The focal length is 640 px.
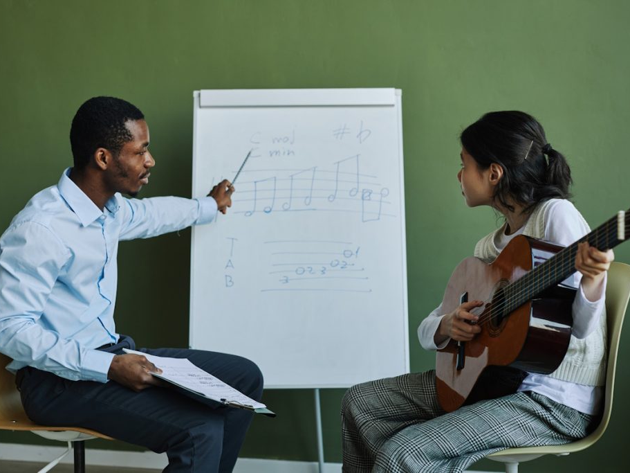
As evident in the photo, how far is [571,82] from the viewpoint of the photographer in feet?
7.78

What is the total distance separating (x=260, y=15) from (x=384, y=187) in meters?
0.87

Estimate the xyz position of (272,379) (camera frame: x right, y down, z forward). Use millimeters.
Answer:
(-147, 491, 2212)

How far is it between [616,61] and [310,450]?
1.87 meters

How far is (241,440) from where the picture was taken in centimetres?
196

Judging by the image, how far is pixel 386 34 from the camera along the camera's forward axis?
2.47 metres

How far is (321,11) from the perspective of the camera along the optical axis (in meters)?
2.50

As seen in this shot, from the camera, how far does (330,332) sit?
2223mm

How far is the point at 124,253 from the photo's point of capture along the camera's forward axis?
2631 millimetres

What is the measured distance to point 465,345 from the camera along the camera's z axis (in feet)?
5.49

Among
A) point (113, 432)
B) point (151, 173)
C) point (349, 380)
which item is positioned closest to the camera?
point (113, 432)

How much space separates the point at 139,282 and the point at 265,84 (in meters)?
0.95

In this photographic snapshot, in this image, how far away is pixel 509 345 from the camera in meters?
1.45

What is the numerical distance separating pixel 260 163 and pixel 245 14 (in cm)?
66

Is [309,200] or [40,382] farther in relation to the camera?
[309,200]

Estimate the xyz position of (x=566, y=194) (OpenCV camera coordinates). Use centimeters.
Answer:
(64, -11, 165)

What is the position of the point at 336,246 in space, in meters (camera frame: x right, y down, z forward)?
(0.07, 0.03, 2.25)

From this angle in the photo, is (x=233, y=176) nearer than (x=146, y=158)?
No

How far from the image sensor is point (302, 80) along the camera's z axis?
251 cm

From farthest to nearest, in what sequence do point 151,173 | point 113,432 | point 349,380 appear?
point 151,173 → point 349,380 → point 113,432

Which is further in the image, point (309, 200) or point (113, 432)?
point (309, 200)

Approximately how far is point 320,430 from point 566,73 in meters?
1.60

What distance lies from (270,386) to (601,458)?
1256 millimetres
